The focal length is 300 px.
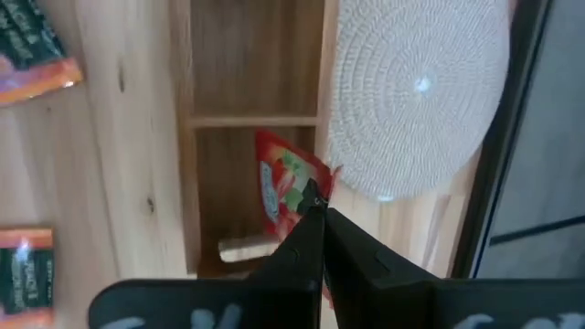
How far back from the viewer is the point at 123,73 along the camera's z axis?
162 millimetres

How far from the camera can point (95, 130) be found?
6.49 inches

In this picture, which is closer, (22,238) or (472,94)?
(22,238)

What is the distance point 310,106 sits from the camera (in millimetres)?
167

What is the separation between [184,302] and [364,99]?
0.204 meters

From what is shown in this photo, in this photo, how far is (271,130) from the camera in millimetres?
175

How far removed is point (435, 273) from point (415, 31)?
0.258 metres

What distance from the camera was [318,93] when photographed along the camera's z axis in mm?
158

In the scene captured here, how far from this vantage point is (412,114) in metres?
0.239

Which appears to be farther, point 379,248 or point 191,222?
point 191,222

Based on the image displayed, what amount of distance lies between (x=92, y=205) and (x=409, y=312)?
190 millimetres

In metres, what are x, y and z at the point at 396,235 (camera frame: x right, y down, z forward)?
(0.100, 0.067, 0.287)

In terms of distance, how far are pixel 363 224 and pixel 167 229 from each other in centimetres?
16.2

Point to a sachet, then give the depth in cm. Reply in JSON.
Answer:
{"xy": [291, 186], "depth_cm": 13.1}

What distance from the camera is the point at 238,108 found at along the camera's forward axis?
0.186 m

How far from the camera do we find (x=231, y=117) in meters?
0.145

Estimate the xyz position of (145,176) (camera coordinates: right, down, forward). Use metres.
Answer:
(-0.091, 0.006, 0.183)

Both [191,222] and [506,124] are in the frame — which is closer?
[191,222]
